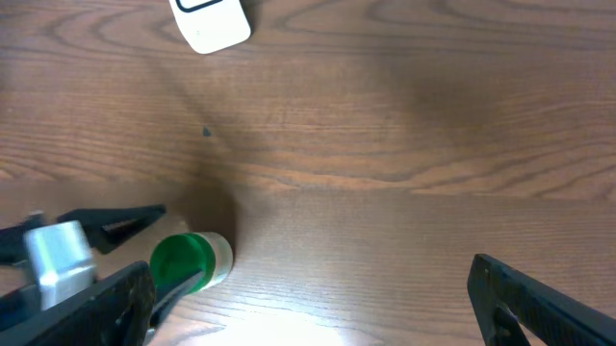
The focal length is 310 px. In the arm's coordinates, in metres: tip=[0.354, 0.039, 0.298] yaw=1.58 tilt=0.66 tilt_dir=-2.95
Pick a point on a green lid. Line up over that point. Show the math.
Green lid: pixel (183, 255)
Where the gripper would land: (339, 253)
Offset right in the image ≈ -0.157 m
Offset up in the image ≈ -0.002 m
Image right, in the arm's axes = (cos(yaw), sin(yaw)) = (cos(1.58), sin(1.58)) = (-0.009, 1.000)
Image up, in the arm's axes = (-sin(yaw), cos(yaw)) = (-1.000, -0.009)
Move = offset right * image right + offset up * image up = -0.157 * (-0.009, 1.000) + (-0.002) * (-1.000, -0.009) = (0.003, -0.157) m
Target = tip + move = (0.354, 0.039) + (0.003, -0.157) = (0.357, -0.118) m
Distance to move = sqrt(0.003^2 + (-0.157)^2) = 0.157 m
Lined up before moving (within 0.02 m)? 0.157 >= 0.02, so no
